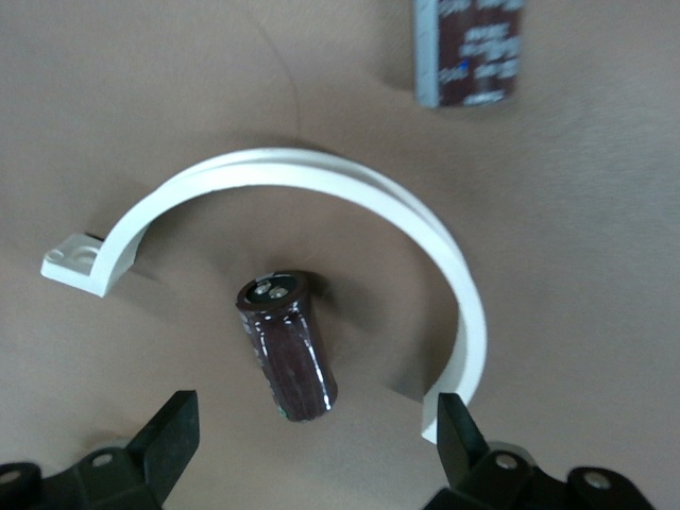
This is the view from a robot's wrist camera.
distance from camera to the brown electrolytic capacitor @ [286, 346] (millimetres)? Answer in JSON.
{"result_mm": 164}
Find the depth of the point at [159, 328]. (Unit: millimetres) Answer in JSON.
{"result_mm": 199}
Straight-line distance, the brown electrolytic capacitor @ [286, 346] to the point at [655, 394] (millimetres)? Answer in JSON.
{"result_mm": 178}
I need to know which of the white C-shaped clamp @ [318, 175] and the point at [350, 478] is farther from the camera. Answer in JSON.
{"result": "point at [350, 478]"}
